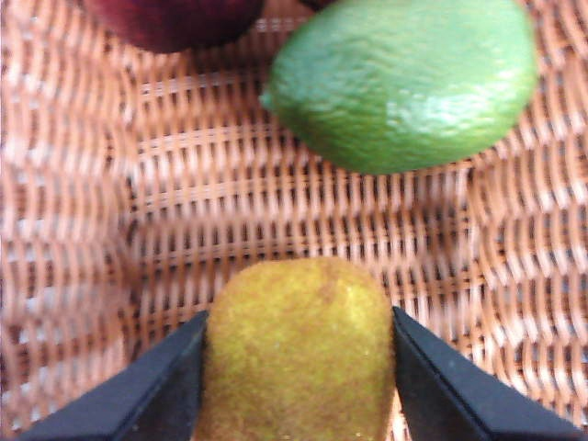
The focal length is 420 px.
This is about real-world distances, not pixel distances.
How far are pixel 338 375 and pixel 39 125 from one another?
4.34 inches

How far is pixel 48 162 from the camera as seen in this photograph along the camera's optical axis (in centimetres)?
12.5

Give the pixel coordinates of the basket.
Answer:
(110,231)

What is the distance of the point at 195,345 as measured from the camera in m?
0.10

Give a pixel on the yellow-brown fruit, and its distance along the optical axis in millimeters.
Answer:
(299, 353), 95 millimeters

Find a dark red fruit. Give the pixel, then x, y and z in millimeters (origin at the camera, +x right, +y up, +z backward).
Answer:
[174,17], at (-38, 61, -127)

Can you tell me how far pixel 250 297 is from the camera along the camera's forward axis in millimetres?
104

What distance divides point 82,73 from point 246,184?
0.216 ft

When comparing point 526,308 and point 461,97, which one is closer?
point 461,97

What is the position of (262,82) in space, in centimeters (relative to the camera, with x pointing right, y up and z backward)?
(-1.5, 5.4, -16.4)

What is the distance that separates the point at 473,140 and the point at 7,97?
0.436 feet

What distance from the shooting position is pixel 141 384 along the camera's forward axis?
8.2 centimetres

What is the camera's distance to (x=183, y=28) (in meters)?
0.13

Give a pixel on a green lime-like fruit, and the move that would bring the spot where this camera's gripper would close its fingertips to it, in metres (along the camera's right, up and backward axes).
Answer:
(404, 84), offset (0.028, 0.068, 0.007)

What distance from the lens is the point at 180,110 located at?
16.1cm

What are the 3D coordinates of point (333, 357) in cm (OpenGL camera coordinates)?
(0.7, -3.1, -9.5)

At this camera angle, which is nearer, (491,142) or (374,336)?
(374,336)

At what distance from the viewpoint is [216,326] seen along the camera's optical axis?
0.344ft

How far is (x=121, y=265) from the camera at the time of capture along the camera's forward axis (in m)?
0.15

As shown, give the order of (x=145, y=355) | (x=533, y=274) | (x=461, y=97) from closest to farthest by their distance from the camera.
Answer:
(x=145, y=355), (x=461, y=97), (x=533, y=274)

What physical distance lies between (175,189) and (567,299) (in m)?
0.14
